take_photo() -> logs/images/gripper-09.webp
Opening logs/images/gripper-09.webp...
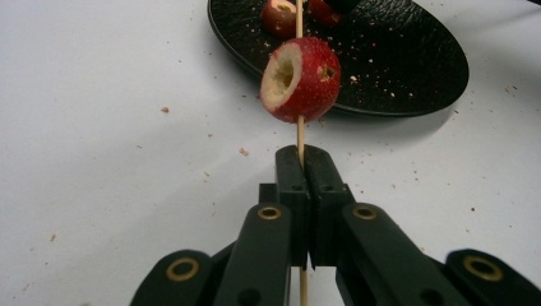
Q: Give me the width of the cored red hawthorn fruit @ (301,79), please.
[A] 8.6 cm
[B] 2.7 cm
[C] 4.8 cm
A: B
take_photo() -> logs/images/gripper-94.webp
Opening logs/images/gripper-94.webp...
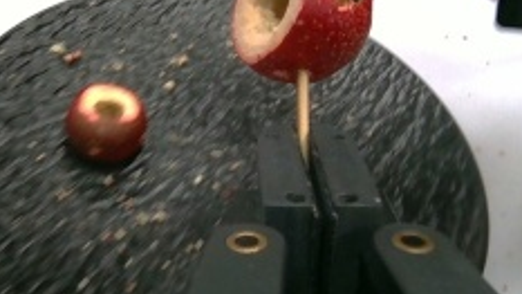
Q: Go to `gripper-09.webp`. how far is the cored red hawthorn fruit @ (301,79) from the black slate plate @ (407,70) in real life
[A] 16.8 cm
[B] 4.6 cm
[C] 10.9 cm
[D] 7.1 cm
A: A
